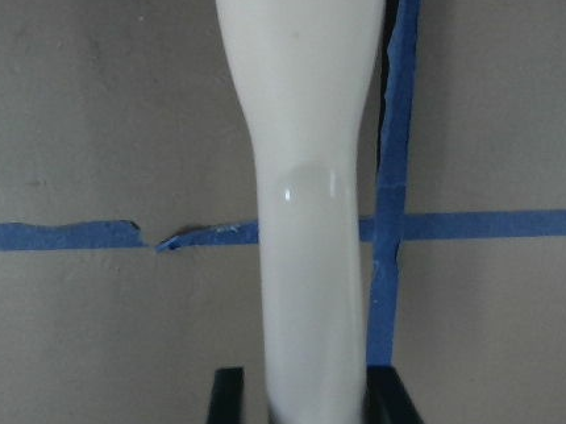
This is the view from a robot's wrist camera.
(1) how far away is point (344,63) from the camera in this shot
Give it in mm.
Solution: 140mm
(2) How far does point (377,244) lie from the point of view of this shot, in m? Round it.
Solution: 0.21m
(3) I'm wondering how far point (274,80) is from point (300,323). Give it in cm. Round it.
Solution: 6cm
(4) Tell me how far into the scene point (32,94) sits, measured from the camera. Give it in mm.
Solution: 181mm
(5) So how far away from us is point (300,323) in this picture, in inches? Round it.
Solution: 6in
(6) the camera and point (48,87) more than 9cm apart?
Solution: yes
